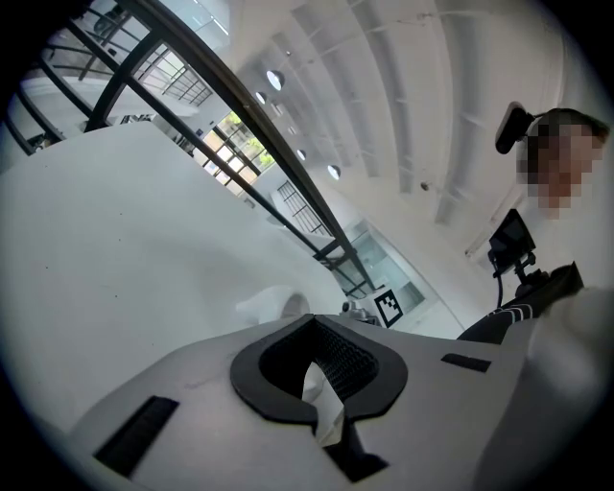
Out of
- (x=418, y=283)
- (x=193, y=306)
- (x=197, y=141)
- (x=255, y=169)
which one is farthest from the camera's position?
(x=255, y=169)

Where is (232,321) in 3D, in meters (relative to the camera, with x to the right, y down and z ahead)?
(-0.115, 0.113, 0.185)

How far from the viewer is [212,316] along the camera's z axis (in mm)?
161

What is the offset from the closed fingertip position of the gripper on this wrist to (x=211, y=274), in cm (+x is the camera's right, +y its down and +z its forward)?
(-16.7, -0.6, 9.5)

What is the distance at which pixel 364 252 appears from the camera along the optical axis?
19.528ft

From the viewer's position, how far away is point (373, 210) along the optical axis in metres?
4.862

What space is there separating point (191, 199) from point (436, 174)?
14.839 ft

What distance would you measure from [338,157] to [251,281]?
22.784 ft

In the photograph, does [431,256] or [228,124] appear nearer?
[431,256]

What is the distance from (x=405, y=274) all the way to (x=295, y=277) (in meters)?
5.954

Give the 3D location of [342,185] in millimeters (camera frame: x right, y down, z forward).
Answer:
(1391, -2553, 5837)

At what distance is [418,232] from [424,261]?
3.036ft

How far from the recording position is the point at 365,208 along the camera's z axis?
503.7 cm

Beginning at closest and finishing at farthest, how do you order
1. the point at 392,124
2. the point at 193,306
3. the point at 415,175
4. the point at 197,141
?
1. the point at 193,306
2. the point at 197,141
3. the point at 392,124
4. the point at 415,175

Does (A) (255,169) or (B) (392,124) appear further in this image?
(A) (255,169)

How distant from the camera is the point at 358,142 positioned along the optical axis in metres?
4.384

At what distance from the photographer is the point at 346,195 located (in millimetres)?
5601

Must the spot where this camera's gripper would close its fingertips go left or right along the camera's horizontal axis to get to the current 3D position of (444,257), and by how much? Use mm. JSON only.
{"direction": "right", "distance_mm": 3816}

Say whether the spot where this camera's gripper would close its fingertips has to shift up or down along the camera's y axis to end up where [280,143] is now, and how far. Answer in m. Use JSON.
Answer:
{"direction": "up", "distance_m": 0.482}

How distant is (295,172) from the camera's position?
643 millimetres

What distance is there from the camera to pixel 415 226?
396.2cm

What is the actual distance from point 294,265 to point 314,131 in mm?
7116

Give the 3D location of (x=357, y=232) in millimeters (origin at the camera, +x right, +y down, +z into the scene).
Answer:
(1979, -538, 5915)

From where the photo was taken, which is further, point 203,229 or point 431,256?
point 431,256

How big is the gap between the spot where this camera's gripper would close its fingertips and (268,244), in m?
0.412

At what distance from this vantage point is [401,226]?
421.0cm

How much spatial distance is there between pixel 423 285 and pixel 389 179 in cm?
411.3
